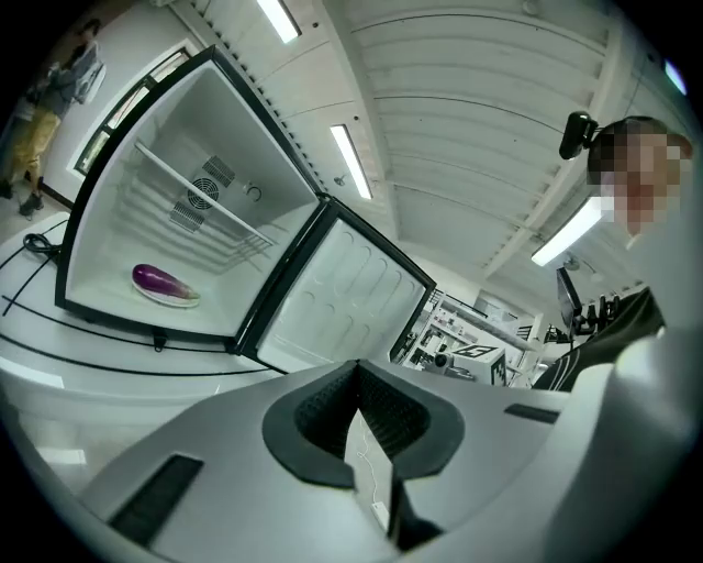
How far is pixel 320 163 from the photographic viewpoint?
2.875m

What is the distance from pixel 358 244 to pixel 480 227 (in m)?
2.531

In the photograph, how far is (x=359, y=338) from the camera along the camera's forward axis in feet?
1.504

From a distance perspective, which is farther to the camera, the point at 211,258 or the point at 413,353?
the point at 413,353

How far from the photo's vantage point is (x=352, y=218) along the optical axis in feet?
1.351

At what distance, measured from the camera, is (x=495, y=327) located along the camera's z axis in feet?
7.692

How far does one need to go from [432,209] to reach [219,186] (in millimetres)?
2741

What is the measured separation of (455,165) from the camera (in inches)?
59.25

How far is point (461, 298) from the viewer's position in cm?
317.3

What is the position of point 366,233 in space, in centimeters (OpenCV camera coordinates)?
(2.9, -12.3, 43.1)

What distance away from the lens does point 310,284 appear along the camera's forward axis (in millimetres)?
397

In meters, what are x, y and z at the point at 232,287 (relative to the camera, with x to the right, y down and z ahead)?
(-0.354, 0.022, 0.414)

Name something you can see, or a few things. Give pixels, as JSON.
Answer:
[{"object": "eggplant", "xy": [165, 285]}]

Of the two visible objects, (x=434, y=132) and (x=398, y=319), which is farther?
(x=434, y=132)

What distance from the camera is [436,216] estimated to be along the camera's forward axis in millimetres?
2468

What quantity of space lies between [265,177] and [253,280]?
284mm

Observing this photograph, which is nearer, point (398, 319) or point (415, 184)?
point (398, 319)

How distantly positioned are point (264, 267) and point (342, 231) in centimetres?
22.0
